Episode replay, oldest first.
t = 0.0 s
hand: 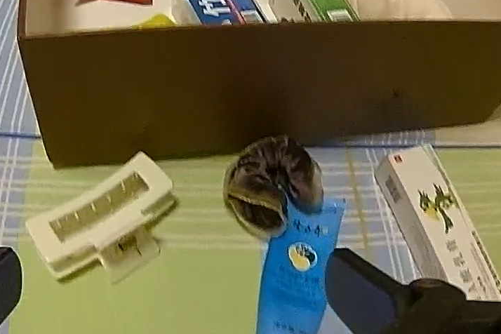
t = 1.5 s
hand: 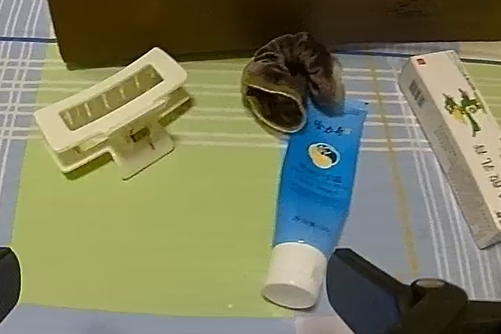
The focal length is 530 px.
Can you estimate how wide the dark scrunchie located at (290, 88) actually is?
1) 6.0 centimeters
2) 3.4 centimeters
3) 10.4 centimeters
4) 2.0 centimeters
1
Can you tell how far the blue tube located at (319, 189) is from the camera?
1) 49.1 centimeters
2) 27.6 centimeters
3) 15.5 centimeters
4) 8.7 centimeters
2
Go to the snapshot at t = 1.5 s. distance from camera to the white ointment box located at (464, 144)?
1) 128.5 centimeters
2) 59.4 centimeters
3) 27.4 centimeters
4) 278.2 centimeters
3
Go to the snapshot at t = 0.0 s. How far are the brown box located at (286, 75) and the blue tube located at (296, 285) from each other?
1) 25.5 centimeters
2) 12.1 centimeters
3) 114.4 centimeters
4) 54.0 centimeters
2
